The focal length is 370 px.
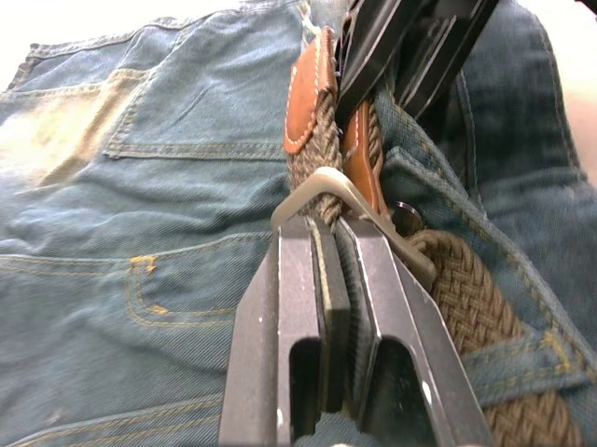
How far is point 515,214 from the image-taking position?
0.489 feet

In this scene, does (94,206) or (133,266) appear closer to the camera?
(133,266)

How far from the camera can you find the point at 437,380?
0.055 metres

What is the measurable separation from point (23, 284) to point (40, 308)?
0.86 inches

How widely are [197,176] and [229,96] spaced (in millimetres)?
71

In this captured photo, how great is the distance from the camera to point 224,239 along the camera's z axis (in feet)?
0.618

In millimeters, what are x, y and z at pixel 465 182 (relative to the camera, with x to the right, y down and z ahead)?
(75, -17, 161)

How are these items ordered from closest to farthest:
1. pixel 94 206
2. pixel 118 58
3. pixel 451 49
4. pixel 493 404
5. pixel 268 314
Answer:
pixel 268 314
pixel 493 404
pixel 451 49
pixel 94 206
pixel 118 58

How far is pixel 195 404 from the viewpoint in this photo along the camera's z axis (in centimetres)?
15.6

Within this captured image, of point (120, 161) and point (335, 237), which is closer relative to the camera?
point (335, 237)

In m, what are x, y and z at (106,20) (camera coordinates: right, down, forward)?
(-0.216, -0.229, 0.417)

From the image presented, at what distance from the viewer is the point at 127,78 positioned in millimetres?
322

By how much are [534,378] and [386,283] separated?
0.164 feet

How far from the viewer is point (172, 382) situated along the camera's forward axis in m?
0.164

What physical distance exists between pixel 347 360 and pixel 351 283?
0.046 ft

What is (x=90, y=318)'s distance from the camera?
193mm

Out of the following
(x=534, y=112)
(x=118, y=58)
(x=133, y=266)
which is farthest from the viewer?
(x=118, y=58)

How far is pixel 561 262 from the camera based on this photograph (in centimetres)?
13.3

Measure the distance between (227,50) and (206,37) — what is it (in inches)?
0.92

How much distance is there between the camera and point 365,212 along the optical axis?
0.303ft

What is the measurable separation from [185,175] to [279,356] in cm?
19.8

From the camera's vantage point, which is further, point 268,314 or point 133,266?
point 133,266

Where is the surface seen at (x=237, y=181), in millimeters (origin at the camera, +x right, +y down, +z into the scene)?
(-35, -23, 217)
